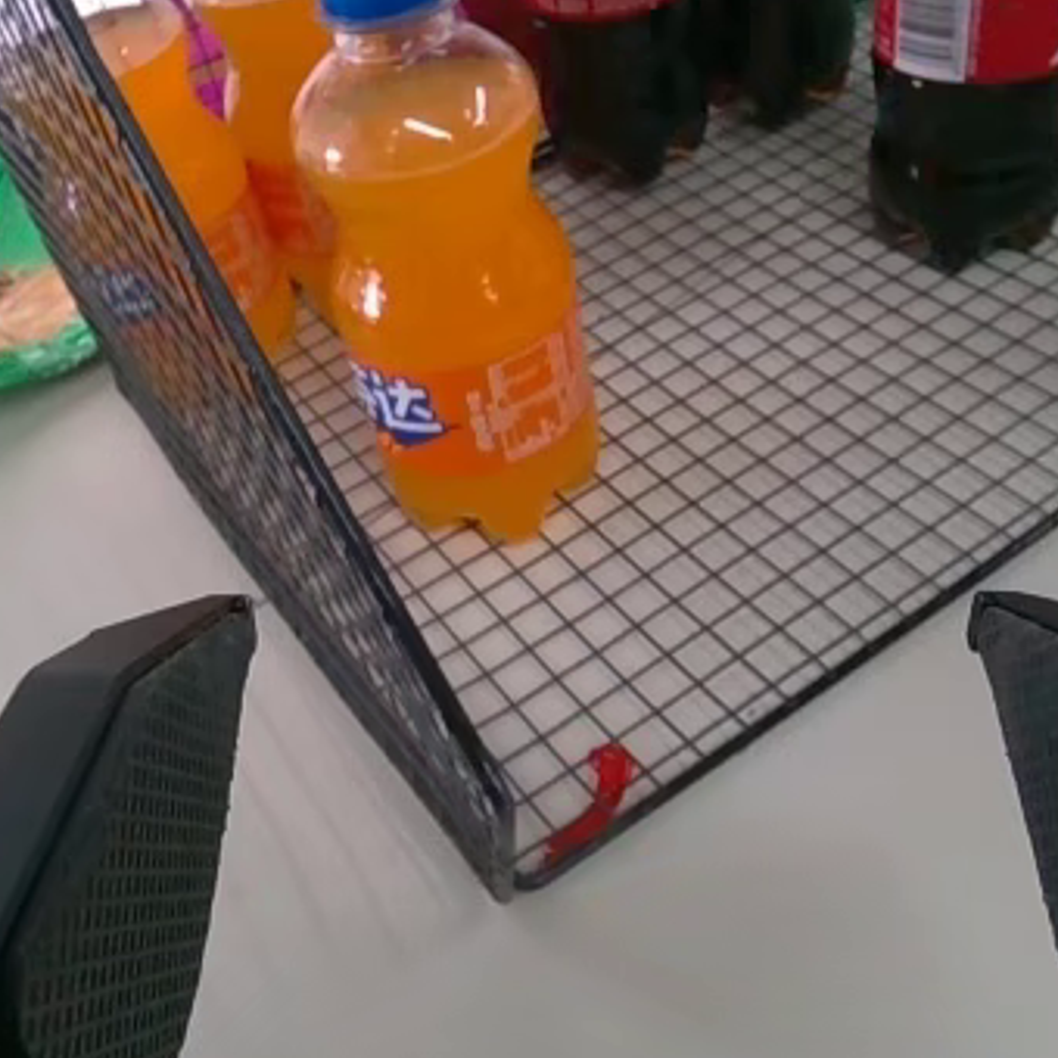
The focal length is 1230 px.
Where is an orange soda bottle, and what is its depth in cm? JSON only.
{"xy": [421, 116], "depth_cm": 26.5}
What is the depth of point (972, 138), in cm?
35.1
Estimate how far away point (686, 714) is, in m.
0.284
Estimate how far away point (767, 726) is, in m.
0.276
